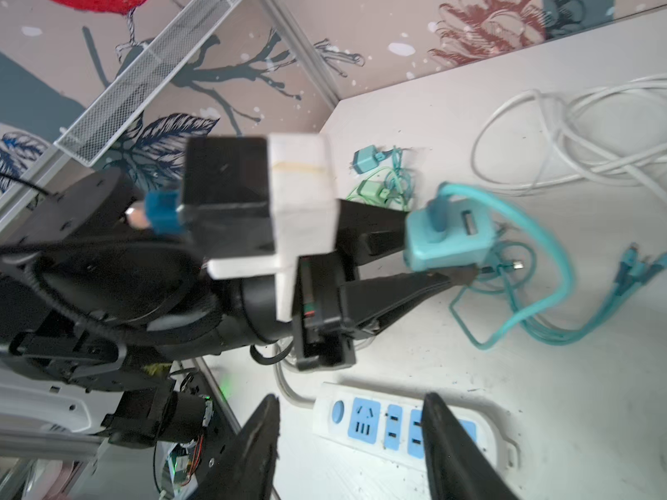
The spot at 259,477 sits 7.8 centimetres from the camera.
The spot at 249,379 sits 46.4 centimetres from the camera.
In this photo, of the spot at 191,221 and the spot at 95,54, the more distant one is the spot at 95,54.
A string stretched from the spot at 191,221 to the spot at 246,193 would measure 1.7 centimetres.
